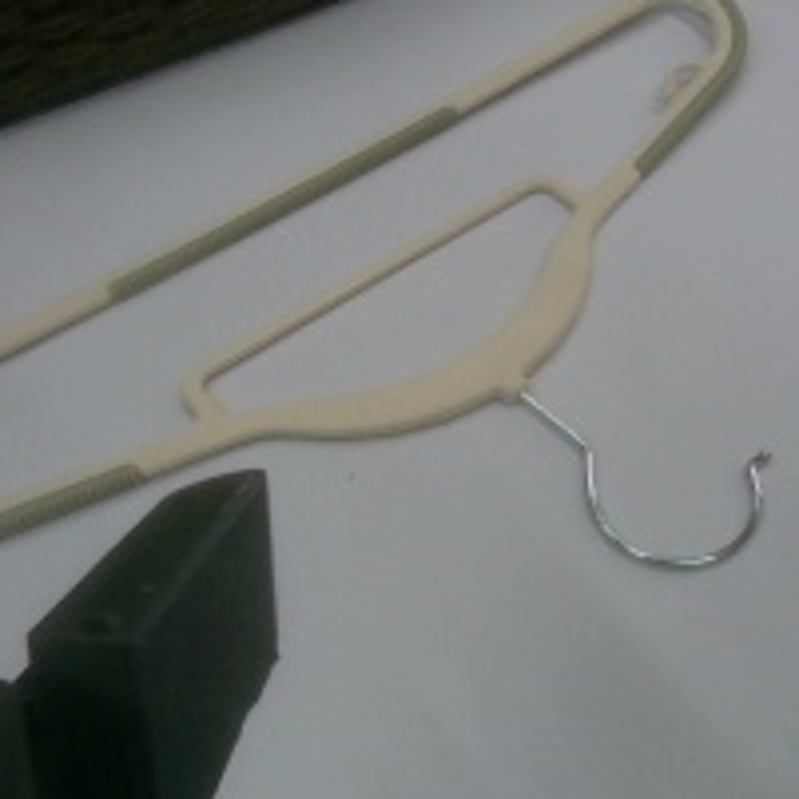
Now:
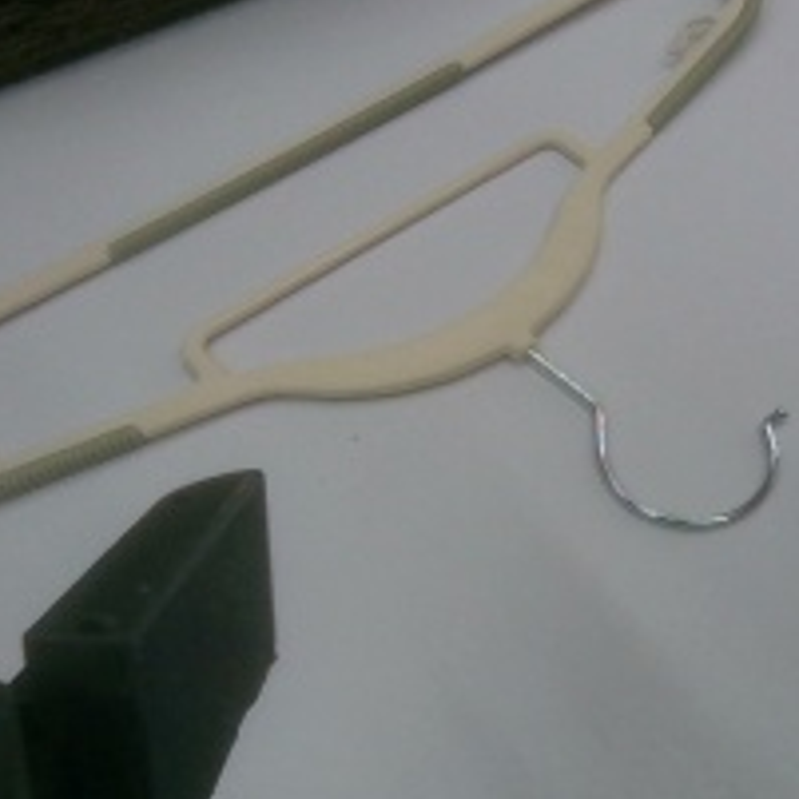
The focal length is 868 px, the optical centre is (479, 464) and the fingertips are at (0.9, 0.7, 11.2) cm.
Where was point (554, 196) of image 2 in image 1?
[545, 239]
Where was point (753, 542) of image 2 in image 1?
[739, 580]
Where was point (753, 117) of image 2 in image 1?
[739, 161]
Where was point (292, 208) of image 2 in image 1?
[289, 249]
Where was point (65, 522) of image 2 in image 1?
[65, 559]
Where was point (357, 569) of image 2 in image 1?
[353, 604]
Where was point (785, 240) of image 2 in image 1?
[771, 281]
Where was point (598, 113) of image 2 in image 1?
[587, 158]
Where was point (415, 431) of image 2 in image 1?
[409, 470]
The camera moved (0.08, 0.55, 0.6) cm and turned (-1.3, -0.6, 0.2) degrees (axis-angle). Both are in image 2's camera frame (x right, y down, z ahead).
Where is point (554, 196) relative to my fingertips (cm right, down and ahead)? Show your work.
In image 1: (545, 239)
Lens distortion: small
Without the rotation = (545, 239) rotated by (1.3, 0.6, -0.2) degrees = (554, 217)
Parallax in y = 217 - 196 = 21 px
Pixels from centre = 217 - 464 = -247 px
Depth = (focal length * move down - pixels from centre * move ahead) / parallax = (868 * 0.55 - (-247) * 0.6) / 21 = (477.4 - (-148.2)) / 21 = 625.6 / 21 = 29.8 cm
Right of the camera = (x - centre x) * depth / focal length = (554 - 479) * 29.8 / 868 = 2.6 cm
Down from the camera = (y - centre y) * depth / focal length = (196 - 464) * 29.8 / 868 = -9.2 cm
Offset = (right, down, depth) - fingertips = (2.6, -9.2, 29.8) - (0.9, 0.7, 11.2) = (1.7, -9.9, 18.6) cm
Would the fingertips close on that exact spot? no
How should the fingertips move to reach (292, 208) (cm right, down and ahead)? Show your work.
In image 1: (289, 249)
Lens distortion: small
Without the rotation = (289, 249) rotated by (1.3, 0.6, -0.2) degrees = (297, 229)
Parallax in y = 229 - 208 = 21 px
Pixels from centre = 229 - 464 = -235 px
Depth = (focal length * move down - pixels from centre * move ahead) / parallax = (868 * 0.55 - (-235) * 0.6) / 21 = (477.4 - (-141)) / 21 = 618.4 / 21 = 29.4 cm
Right of the camera = (x - centre x) * depth / focal length = (292 - 479) * 29.4 / 868 = -6.3 cm
Down from the camera = (y - centre y) * depth / focal length = (208 - 464) * 29.4 / 868 = -8.7 cm
Offset = (right, down, depth) - fingertips = (-6.3, -8.7, 29.4) - (0.9, 0.7, 11.2) = (-7.2, -9.4, 18.2) cm
Would the fingertips close on that exact spot? no
